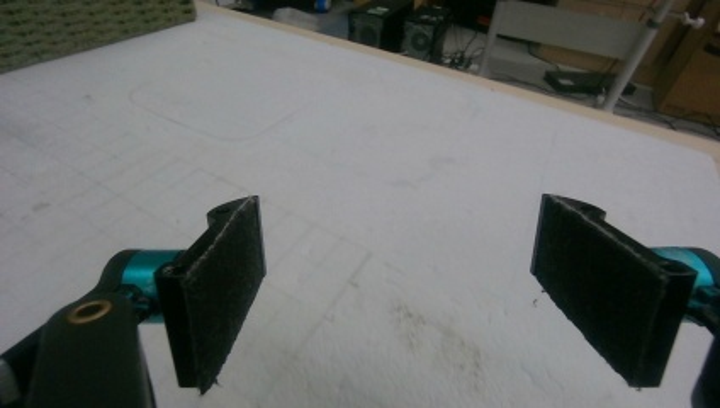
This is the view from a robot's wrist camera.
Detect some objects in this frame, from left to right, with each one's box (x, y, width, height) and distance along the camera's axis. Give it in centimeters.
1. black computer tower: [348, 0, 65, 53]; 156.1 cm
2. black computer tower: [402, 7, 50, 56]; 160.5 cm
3. grey metal frame: [479, 0, 193, 112]; 150.7 cm
4. brown cardboard box: [540, 0, 160, 85]; 186.6 cm
5. black electronic device: [543, 71, 92, 24]; 195.4 cm
6. brown cardboard box: [654, 2, 66, 122]; 173.3 cm

